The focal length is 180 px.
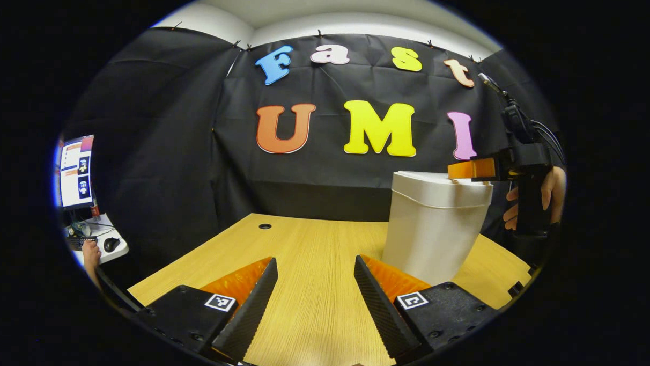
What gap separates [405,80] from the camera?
0.678 m

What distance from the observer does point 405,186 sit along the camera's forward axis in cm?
31.2

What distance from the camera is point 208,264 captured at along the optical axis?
31.6cm

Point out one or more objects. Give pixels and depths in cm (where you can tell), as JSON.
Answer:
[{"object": "lit monitor", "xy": [75, 171]}, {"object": "black cloth wall", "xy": [169, 152]}, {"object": "light wooden desk", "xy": [309, 260], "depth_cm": 41.6}, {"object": "keyboard", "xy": [78, 241]}, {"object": "small white side table", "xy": [107, 247]}]

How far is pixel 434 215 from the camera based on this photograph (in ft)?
0.753

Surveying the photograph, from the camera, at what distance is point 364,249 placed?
483mm

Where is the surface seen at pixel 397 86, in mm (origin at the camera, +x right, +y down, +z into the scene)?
(371, -560, 688)

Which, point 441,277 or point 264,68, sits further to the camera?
point 264,68

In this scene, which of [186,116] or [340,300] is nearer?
[340,300]

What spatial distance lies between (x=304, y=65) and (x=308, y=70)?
4.9 cm

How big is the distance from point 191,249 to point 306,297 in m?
0.739

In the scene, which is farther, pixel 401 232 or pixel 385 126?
pixel 385 126

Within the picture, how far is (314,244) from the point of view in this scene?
0.512 meters

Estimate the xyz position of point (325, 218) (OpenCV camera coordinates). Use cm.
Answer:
(0.4, 18.2, 75.6)

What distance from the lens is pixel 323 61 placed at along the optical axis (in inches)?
27.54

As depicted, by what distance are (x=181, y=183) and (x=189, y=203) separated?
0.121 m

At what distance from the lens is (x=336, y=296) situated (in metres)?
0.274

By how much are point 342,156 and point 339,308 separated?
631 mm
